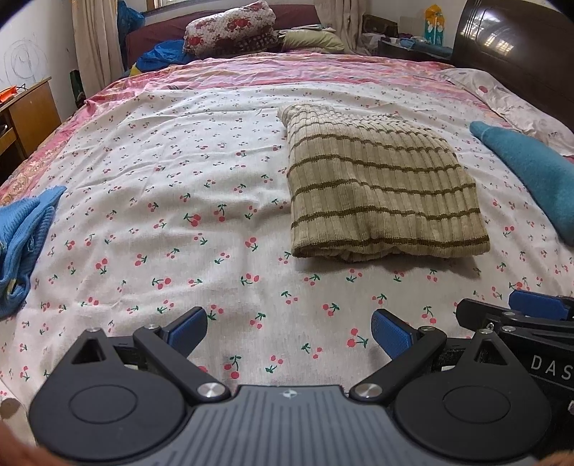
Q1. Where along the depth axis is the surface at (86, 113), counting from the camera? Report lengths in centimetres.
A1. approximately 64.1 cm

Q2. Compute the depth of the surface at (222, 66) in camera coordinates. Report lengths in centimetres.
A2. approximately 75.1 cm

Q3. At what distance from the camera does the surface at (459, 113) appear? Report lengths in centimetres.
A3. approximately 54.8 cm

Q4. How far does the camera sit from the surface at (437, 95)? Report lengths in centimetres.
A4. approximately 61.1 cm

